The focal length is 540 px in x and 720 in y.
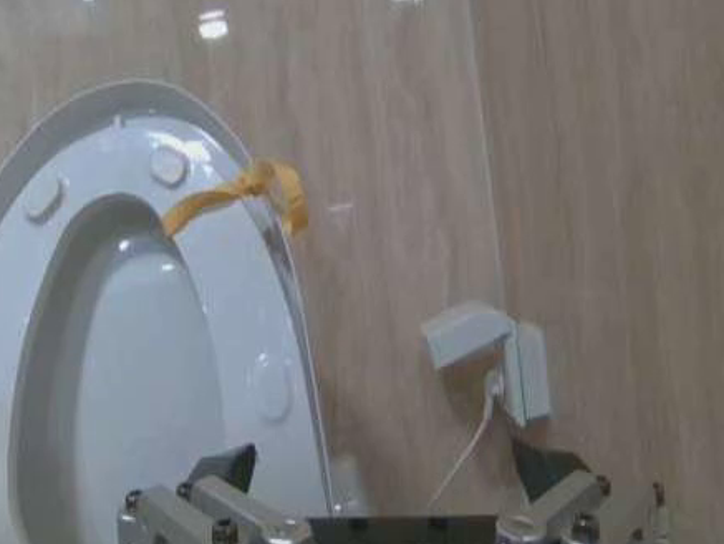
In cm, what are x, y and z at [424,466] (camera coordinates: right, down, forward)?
(9.6, 22.1, 80.8)

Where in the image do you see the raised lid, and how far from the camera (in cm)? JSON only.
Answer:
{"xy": [123, 388], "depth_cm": 56.3}

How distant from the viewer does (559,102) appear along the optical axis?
591 mm

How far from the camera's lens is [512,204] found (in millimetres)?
750

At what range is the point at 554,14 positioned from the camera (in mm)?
586

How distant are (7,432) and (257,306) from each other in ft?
0.82

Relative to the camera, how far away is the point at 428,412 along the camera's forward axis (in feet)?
2.67

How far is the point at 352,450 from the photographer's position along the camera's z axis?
818 mm

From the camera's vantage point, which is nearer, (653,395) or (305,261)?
(653,395)

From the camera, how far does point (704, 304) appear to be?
1.258 feet

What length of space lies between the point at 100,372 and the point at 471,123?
57.9 centimetres

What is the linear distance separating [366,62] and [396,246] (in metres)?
0.22

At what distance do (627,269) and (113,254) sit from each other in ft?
1.69

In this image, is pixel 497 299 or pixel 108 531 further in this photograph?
pixel 497 299

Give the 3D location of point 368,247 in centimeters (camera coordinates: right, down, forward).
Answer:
(1.0, -2.8, 82.8)

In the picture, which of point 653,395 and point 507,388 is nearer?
point 653,395

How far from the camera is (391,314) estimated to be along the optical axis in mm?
822

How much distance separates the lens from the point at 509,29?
70.0cm
